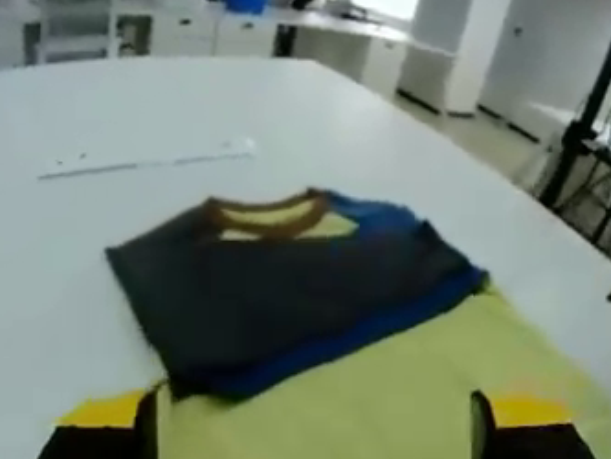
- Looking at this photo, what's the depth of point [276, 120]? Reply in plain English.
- The camera sees point [276, 120] at a depth of 636 millimeters.
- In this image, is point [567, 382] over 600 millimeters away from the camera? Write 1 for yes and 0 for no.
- 0
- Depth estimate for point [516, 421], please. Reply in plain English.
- Relative to the camera, point [516, 421] sits at a depth of 81 millimeters.
